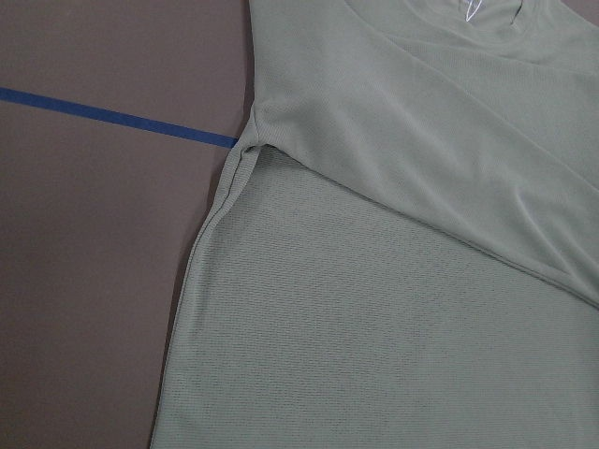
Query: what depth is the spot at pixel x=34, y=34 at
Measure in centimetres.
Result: 34.0 cm from the camera.
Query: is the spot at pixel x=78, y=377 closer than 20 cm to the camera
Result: no
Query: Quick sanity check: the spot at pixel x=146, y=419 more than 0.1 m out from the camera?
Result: yes
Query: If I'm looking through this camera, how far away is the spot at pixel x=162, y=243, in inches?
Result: That's 13.1 in.
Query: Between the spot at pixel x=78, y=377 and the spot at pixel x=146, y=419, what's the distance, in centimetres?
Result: 5.5 cm or so.
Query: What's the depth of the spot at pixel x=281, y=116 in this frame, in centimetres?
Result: About 38.1 cm.
